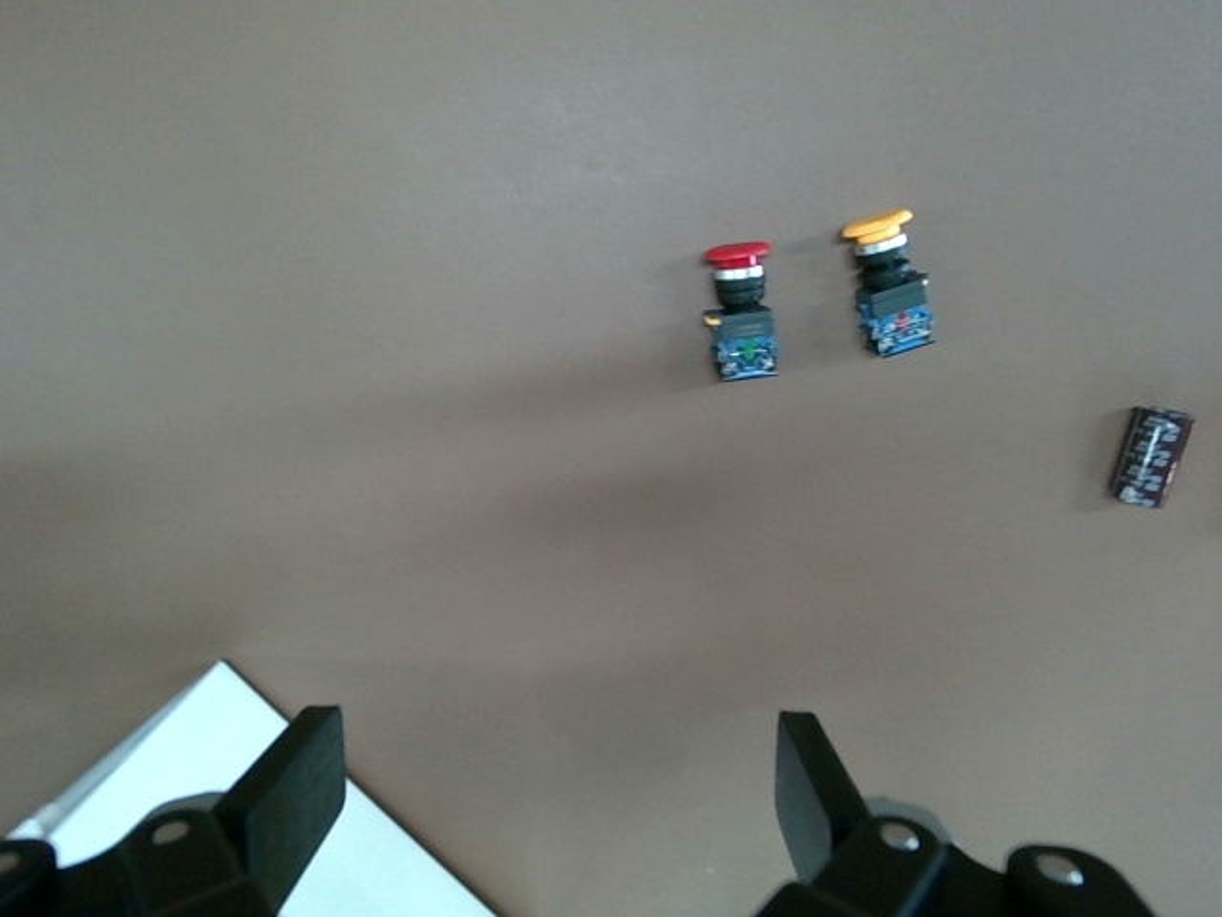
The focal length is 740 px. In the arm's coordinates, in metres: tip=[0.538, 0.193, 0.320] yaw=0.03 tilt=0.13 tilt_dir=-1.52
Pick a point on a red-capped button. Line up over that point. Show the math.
Red-capped button: at (745, 253)
Where the gripper would land: (592, 433)
Gap right in the picture ~ 0.090 m
Gap up in the picture ~ 0.110 m
Picture right, in the arm's axes = (cos(yaw), sin(yaw)) = (cos(0.03), sin(0.03)) = (1.000, 0.030)
Picture up, in the arm's axes = (-sin(yaw), cos(yaw)) = (-0.030, 1.000)
Move = gap right * picture right + gap up * picture up = 0.090 * (1.000, 0.030) + 0.110 * (-0.030, 1.000) = (0.087, 0.113) m
Target = tip + move = (0.538, 0.193) + (0.087, 0.113) = (0.625, 0.306) m
Length of the move = sqrt(0.087**2 + 0.113**2) = 0.143 m
Lined up before moving (within 0.02 m)? 0.143 >= 0.02, so no
